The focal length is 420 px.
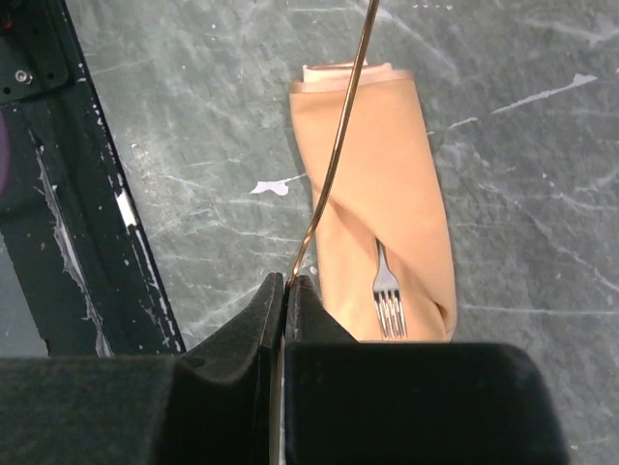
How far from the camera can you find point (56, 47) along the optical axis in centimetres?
35.9

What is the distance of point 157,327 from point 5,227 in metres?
0.162

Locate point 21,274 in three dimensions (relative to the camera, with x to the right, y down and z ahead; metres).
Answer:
(-0.259, 0.038, 0.372)

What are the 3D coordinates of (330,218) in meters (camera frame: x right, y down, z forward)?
(0.018, -0.012, 0.364)

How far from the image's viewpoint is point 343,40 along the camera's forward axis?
0.371 metres

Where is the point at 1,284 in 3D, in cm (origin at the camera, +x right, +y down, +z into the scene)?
(-27.8, 4.7, 37.3)

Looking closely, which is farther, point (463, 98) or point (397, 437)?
point (463, 98)

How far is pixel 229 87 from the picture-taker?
0.372 metres

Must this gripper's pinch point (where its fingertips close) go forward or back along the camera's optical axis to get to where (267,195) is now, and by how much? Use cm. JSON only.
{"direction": "forward", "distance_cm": 22.8}

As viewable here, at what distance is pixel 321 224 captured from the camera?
1.202ft

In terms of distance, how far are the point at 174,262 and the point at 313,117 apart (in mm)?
178

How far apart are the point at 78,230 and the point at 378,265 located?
0.880 ft

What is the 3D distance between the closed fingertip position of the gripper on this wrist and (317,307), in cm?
4.3

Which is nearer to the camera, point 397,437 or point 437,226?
point 397,437

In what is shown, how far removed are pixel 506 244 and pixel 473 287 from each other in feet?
0.161

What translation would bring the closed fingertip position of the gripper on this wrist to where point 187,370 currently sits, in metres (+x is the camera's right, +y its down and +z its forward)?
(-0.004, -0.006, -0.113)

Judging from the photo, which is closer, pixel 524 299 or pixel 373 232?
pixel 373 232

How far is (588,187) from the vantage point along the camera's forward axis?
1.256ft

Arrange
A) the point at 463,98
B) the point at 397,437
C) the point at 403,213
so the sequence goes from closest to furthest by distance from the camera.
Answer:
the point at 397,437, the point at 403,213, the point at 463,98

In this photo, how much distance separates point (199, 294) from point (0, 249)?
183mm

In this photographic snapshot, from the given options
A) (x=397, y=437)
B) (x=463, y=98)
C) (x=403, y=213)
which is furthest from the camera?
(x=463, y=98)

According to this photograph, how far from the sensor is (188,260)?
379 millimetres

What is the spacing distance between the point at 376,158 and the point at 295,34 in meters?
0.134

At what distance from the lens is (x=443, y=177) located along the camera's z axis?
1.245 ft

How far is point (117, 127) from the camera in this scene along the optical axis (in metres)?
0.372

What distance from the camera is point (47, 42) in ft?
1.174

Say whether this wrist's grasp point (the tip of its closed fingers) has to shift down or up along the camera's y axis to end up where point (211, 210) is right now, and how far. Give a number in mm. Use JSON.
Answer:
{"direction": "up", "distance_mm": 38}
